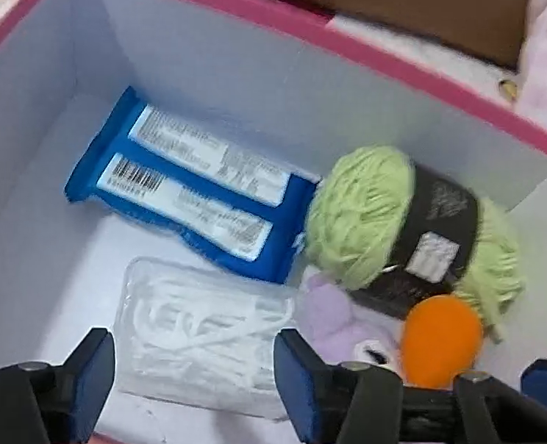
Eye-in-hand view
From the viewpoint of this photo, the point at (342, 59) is 26.2 cm away.
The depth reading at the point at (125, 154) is 27.9 cm.
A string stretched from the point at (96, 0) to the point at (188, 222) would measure 12.6 cm.
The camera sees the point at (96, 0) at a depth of 26.0 cm.
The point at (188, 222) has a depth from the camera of 27.3 cm.
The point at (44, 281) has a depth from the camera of 25.6 cm.
